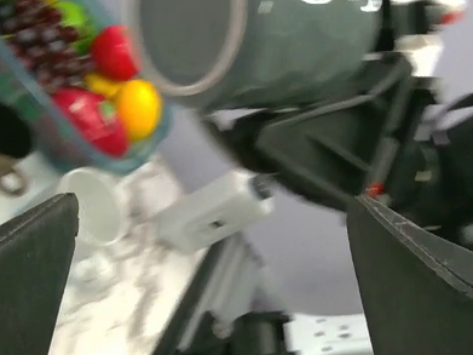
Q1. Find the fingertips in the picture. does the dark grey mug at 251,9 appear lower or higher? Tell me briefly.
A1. In the picture, the dark grey mug at 251,9 appears higher than the fingertips.

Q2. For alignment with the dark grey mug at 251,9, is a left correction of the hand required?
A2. No.

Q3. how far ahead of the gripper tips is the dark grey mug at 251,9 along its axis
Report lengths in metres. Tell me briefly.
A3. 0.067 m more.

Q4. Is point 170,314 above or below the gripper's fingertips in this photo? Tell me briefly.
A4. In the photo, point 170,314 is below the gripper's fingertips.

